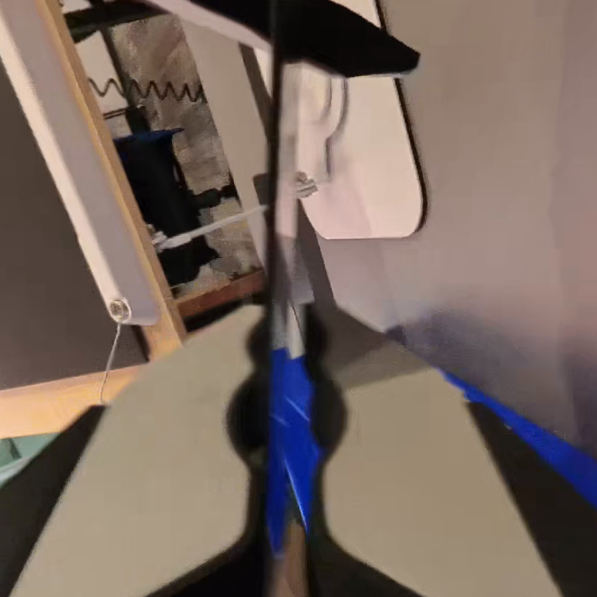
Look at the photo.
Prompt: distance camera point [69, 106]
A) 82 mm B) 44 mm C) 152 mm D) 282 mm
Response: D

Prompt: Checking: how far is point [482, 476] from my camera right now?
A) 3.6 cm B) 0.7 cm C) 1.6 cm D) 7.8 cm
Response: D

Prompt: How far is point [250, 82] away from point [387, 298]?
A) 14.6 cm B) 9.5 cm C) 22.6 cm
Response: C

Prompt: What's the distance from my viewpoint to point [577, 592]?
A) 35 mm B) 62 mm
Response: B

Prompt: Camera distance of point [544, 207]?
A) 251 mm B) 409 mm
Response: A

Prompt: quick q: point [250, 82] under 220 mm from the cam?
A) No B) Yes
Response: A

